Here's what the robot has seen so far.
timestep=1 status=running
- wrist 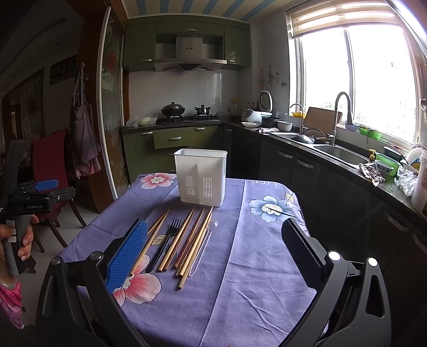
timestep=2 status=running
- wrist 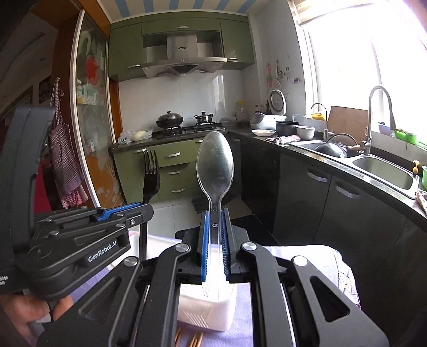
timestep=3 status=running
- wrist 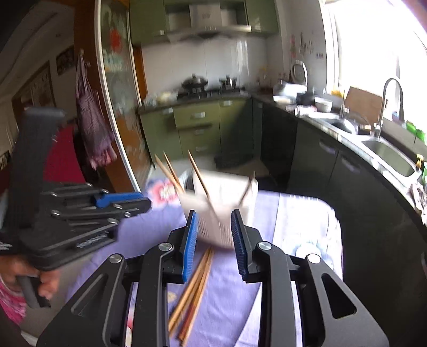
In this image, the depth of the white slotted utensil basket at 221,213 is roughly 27.6 centimetres.
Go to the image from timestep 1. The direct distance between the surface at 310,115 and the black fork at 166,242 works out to 156.9 centimetres.
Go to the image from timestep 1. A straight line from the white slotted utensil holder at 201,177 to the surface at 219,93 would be 232.7 centimetres long.
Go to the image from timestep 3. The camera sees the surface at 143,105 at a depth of 170.8 centimetres.
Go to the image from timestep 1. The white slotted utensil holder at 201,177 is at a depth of 45.6 centimetres.
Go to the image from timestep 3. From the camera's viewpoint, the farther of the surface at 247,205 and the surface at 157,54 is the surface at 157,54.
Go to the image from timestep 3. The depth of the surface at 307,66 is 121.6 centimetres.
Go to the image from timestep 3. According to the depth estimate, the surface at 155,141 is 181.9 centimetres from the camera.
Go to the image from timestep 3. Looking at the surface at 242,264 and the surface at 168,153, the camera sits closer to the surface at 242,264.
